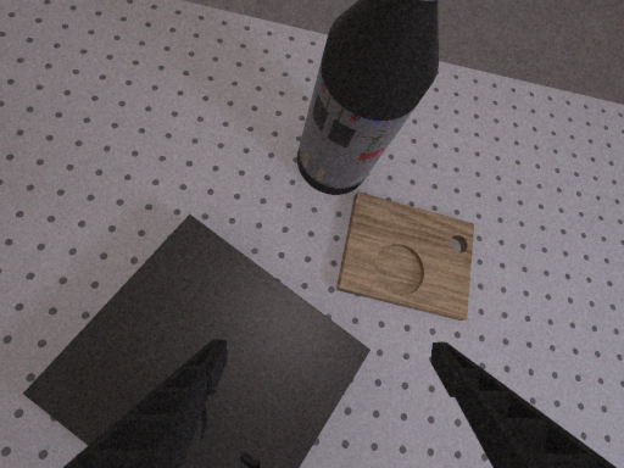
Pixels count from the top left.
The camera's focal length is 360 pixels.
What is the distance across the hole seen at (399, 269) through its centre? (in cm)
4.3 cm
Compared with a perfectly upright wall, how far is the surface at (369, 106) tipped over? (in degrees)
0 deg
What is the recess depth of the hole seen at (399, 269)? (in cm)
0.6 cm
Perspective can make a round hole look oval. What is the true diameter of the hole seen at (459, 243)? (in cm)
1.6 cm
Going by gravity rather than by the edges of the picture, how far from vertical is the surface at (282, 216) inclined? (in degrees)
90 deg
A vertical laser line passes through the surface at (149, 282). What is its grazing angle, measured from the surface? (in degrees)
90 deg
